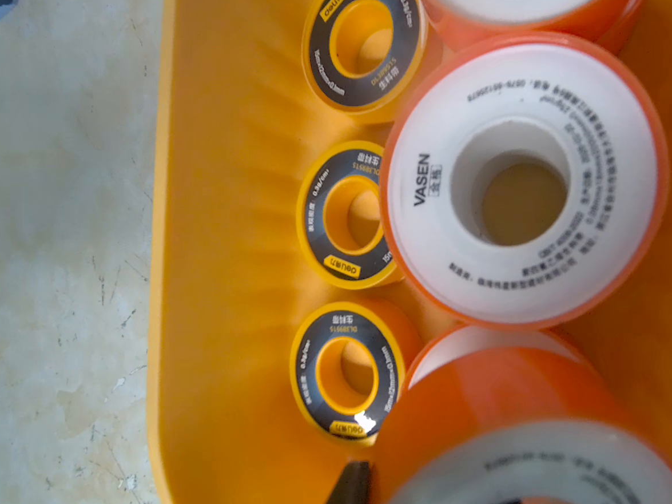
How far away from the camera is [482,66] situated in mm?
95

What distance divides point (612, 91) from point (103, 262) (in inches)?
10.90

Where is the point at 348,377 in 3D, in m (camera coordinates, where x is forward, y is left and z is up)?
(0.155, -0.006, -0.048)

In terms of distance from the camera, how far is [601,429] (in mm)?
58

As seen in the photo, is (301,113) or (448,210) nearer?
(448,210)

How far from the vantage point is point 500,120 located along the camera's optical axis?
0.092m

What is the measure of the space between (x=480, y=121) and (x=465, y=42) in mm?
31

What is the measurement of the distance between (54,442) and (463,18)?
0.336 metres

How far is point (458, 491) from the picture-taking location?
0.206 feet

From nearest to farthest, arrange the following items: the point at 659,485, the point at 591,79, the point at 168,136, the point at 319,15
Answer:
the point at 659,485 → the point at 591,79 → the point at 168,136 → the point at 319,15

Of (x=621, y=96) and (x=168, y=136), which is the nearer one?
(x=621, y=96)

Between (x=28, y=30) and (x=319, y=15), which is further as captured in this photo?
(x=28, y=30)

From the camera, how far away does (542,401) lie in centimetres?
6.4

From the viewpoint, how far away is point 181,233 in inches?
5.39

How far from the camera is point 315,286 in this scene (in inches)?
6.72

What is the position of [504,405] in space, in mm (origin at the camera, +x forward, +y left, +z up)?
(65, -31, -26)

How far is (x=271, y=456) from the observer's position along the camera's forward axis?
0.489ft

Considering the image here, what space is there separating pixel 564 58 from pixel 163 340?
13.7cm

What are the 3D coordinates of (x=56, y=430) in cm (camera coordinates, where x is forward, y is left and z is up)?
(28.8, 17.9, -11.0)

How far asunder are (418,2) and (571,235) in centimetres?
9.9

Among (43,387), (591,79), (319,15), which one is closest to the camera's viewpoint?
(591,79)

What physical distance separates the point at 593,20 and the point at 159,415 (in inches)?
6.46

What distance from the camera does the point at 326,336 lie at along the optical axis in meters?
0.149
